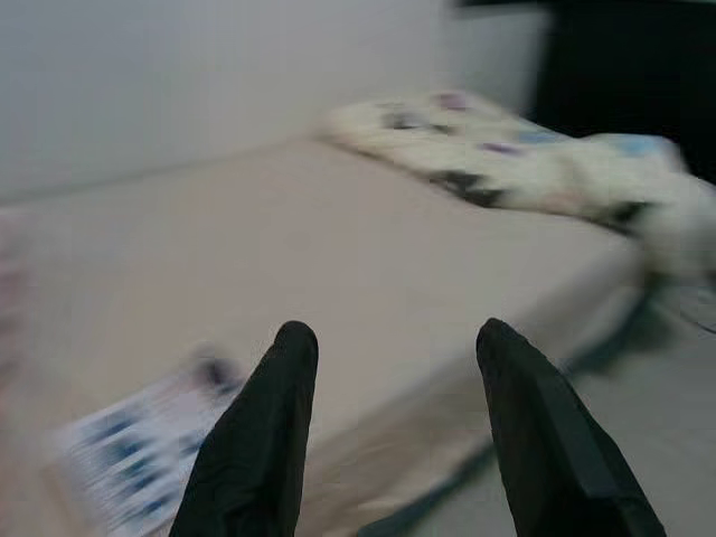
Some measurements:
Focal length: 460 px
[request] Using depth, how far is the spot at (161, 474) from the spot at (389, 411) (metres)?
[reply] Around 0.271 metres.
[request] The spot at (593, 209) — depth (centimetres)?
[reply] Around 96.1 centimetres.
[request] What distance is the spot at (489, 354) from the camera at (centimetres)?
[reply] Around 10.0 centimetres.
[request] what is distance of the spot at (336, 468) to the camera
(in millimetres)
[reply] Around 540 millimetres.
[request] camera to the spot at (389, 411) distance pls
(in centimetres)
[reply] Around 58.4 centimetres.
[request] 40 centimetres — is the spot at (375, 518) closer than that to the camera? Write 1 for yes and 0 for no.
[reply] 0
